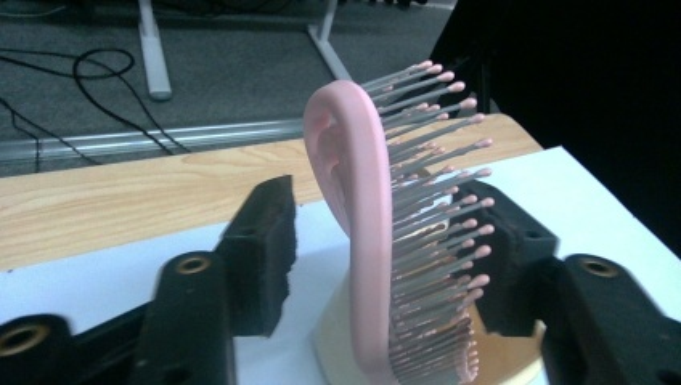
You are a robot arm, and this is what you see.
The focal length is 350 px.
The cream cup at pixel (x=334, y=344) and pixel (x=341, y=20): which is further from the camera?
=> The more distant is pixel (x=341, y=20).
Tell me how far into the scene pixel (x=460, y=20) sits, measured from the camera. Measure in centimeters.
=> Somewhere near 126.5 cm.
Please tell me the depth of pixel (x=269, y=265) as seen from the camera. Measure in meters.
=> The camera is 0.075 m from pixel (x=269, y=265).
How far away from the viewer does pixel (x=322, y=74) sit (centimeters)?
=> Roughly 155.0 cm from the viewpoint.
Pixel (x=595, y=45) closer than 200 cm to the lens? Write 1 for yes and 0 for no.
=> 1
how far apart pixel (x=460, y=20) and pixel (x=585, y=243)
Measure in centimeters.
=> 113.7 cm or so.
